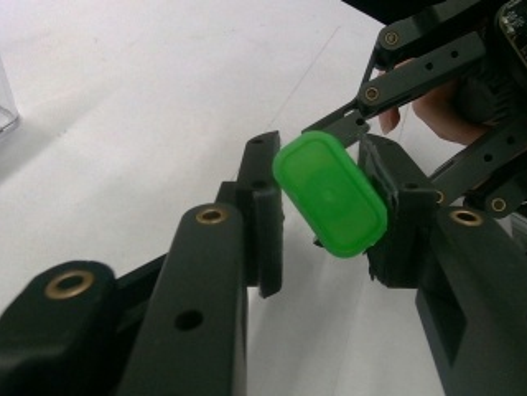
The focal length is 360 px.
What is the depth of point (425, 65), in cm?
13.4
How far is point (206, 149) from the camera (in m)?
0.21
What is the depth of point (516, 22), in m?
0.13
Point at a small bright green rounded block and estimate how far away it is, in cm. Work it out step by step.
Pixel: (320, 177)
Opposite edges: (293, 140), (369, 244)
Apparent size = sqrt((369 - 293)**2 + (244 - 140)**2) = 129 px
Actual size ~ 3.1 cm
Distance = focal length * actual size / apparent size = 360 * 3.1 / 129 = 8.7 cm
